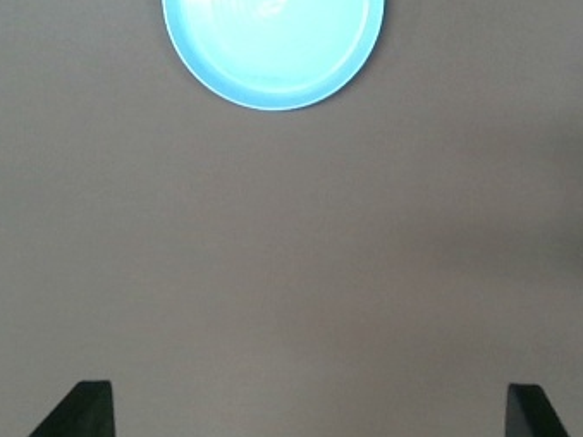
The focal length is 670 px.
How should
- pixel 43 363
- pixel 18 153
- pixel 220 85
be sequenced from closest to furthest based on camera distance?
pixel 220 85 < pixel 18 153 < pixel 43 363

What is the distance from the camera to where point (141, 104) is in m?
0.597

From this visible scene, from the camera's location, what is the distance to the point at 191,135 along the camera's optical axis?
0.600 meters

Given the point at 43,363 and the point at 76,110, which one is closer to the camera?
the point at 76,110

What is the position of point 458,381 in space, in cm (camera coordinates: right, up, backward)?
(15.9, -15.4, -63.5)

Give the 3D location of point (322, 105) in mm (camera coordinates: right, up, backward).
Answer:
(28, 99, -582)

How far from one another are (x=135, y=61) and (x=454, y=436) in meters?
0.461

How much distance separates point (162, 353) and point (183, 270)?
0.282 ft

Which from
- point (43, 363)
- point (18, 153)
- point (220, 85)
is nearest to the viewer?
point (220, 85)

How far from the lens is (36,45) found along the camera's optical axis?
0.594 metres

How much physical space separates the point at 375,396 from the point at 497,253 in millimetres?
181

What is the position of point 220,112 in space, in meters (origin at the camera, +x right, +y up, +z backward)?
(-0.061, 0.094, -0.592)

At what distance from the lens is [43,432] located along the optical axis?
133 mm

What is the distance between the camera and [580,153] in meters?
0.569

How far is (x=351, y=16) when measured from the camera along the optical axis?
55.1cm

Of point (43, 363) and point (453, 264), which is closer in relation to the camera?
point (453, 264)

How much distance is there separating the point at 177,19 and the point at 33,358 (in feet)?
1.158

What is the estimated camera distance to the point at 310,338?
63.8 centimetres

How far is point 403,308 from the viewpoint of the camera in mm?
622

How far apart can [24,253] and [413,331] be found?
1.209 feet

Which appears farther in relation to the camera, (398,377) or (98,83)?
(398,377)

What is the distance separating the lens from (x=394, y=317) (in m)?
0.625

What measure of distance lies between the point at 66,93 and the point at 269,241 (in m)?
0.223
